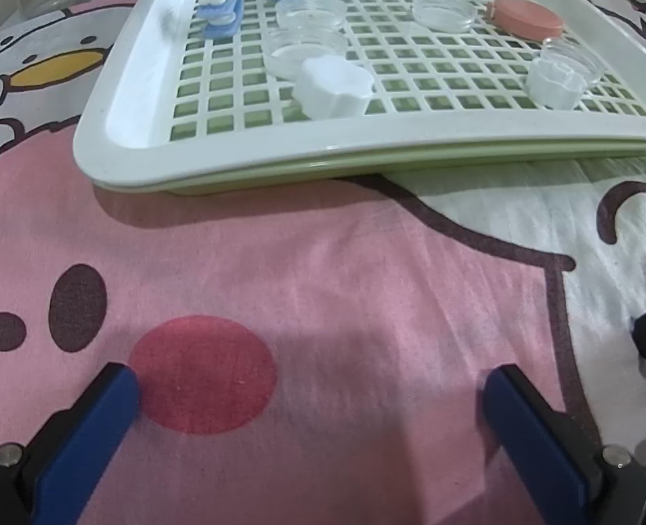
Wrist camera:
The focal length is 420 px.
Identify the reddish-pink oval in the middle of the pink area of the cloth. It is a printed spot that looks like the rosy cheek of a cartoon character.
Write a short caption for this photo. A gripper reaches over a cartoon-print cloth toward a tray of small containers.
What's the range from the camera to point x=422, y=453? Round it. 10 centimeters
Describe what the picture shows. Two black and blue gripper fingers are held above a pink and white cloth with cartoon characters, with a white slotted tray over a green base holding clear round dishes and small white, blue and pink items at the top.
